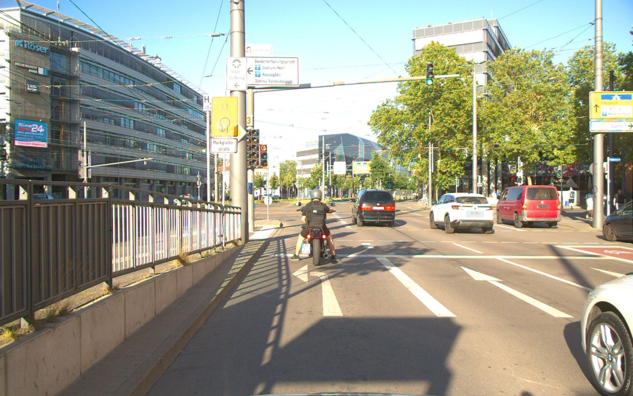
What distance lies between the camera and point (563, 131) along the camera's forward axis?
5553 centimetres

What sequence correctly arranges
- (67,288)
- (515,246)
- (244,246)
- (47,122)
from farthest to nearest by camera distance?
1. (47,122)
2. (515,246)
3. (244,246)
4. (67,288)

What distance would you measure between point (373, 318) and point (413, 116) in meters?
63.7

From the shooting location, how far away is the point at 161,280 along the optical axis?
6.16 metres

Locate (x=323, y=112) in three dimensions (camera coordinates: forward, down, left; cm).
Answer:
(3291, -487, -14)

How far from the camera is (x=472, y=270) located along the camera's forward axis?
10750 millimetres

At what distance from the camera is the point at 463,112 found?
219ft

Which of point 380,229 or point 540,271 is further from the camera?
point 380,229

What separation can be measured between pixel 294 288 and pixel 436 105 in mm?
63017

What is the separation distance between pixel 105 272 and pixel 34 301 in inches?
49.8

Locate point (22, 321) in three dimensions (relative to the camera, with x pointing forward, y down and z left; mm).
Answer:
(3543, 803, 1988)

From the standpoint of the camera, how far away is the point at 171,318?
232 inches

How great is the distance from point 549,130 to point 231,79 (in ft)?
202

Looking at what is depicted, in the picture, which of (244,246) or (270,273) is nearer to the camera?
(270,273)

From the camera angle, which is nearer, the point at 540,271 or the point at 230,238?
the point at 540,271

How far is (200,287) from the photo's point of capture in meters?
7.89

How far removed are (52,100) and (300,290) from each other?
78.1 meters

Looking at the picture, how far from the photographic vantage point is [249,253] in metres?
12.2

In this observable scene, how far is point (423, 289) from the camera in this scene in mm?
8599

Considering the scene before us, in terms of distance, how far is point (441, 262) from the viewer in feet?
39.6

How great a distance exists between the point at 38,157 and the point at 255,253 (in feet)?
234

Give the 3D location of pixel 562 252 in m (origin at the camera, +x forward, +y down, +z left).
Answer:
(14.36, 1.49, -6.50)

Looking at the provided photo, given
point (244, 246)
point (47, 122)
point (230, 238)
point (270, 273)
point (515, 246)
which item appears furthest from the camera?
point (47, 122)
